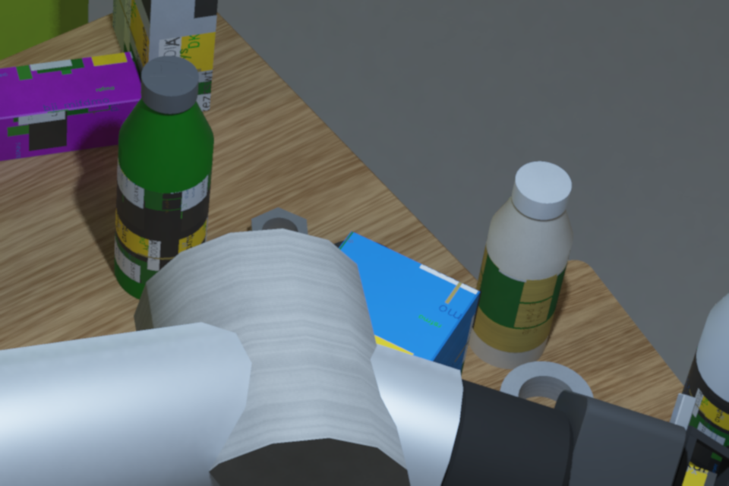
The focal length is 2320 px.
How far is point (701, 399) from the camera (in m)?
1.176
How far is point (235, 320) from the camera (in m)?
0.920
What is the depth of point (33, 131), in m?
1.360
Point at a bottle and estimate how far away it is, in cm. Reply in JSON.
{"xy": [523, 268], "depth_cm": 124.3}
